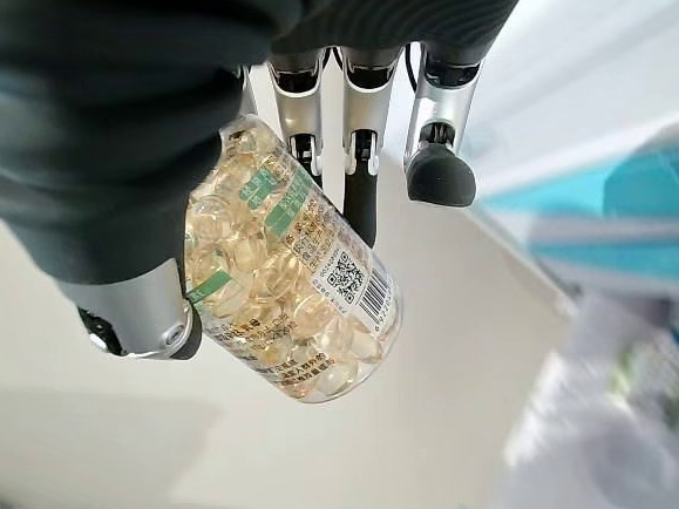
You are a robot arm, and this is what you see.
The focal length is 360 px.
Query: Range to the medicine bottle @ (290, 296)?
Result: 0.094 meters.
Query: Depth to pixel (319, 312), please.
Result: 0.098 meters.
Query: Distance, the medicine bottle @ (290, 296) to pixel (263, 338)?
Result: 0.014 meters.
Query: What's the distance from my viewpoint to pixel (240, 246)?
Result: 0.089 meters.
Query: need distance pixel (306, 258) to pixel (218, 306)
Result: 0.025 meters.
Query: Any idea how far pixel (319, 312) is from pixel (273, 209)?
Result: 0.030 meters.
